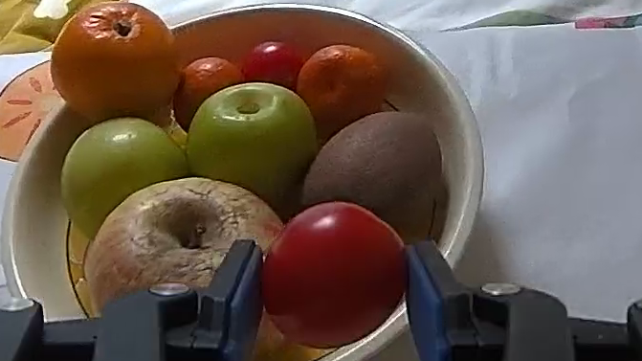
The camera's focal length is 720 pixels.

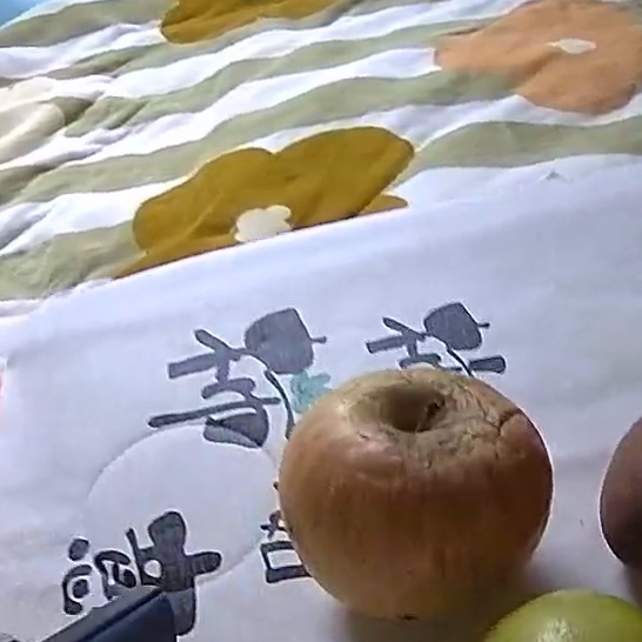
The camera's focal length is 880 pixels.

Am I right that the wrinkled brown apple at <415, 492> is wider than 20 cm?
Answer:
No.
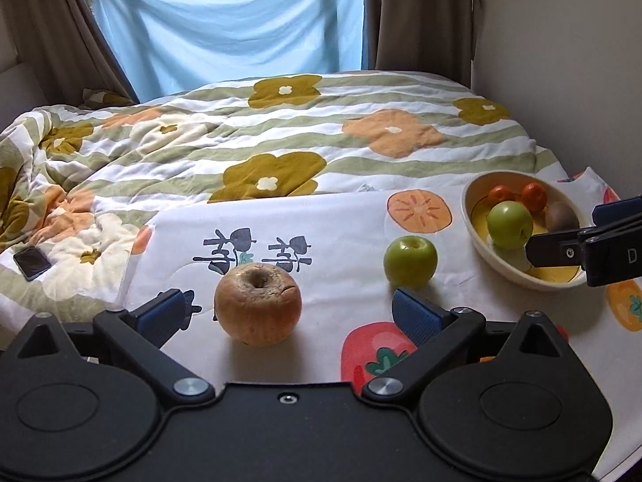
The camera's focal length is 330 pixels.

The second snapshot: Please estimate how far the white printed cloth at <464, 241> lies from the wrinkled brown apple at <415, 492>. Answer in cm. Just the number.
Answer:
19.1
